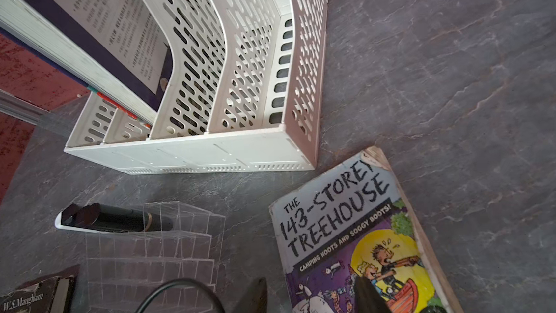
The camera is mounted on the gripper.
Query: Which image direction, left or right, takes a centred tool toward the dark Maugham book located at x=79, y=15?
Result: Left.
Query: Would you need to add to the dark Maugham book located at x=79, y=15's x-coordinate to reach the centre's x?
Result: Yes.
